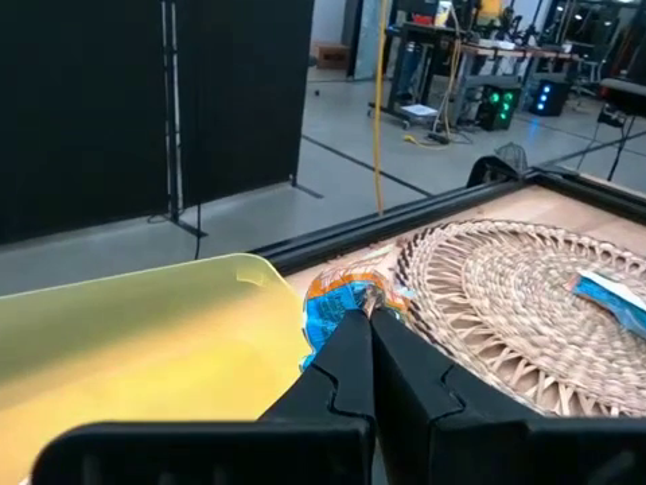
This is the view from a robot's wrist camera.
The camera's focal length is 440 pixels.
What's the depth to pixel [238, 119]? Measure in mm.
About 2368 mm.
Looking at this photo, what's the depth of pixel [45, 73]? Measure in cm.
Roughly 164.9 cm.
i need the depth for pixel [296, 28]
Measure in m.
Somewhere near 2.411 m.
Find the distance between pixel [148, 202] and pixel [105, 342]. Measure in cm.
Straight line: 205.7 cm.
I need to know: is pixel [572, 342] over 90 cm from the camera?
No.
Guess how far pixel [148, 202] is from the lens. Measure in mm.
Pixel [148, 202] sits about 2161 mm away.
